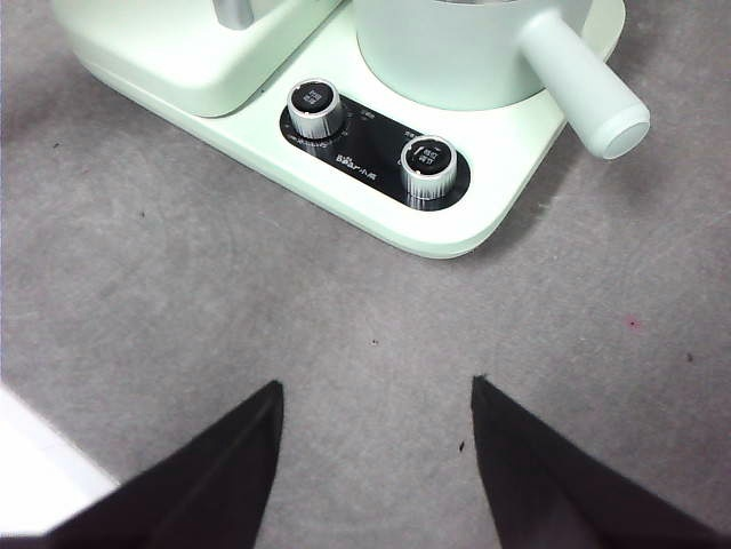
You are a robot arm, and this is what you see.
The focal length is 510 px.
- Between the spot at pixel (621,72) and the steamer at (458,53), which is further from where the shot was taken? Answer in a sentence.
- Between the steamer at (458,53) and the spot at pixel (621,72), the greater distance from the camera belongs to the spot at pixel (621,72).
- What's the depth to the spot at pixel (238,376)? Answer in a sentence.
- The picture puts the spot at pixel (238,376) at a depth of 0.33 m.
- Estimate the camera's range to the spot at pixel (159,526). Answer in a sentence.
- Relative to the camera, the spot at pixel (159,526) sits at a depth of 0.07 m.
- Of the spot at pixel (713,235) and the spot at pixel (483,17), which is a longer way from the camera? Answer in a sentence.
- Looking at the spot at pixel (713,235) and the spot at pixel (483,17), the one further back is the spot at pixel (713,235).
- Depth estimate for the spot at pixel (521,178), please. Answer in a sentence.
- Looking through the camera, the spot at pixel (521,178) is about 0.31 m away.
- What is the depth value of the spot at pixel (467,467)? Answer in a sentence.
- Measured from the camera, the spot at pixel (467,467) is 0.30 m away.
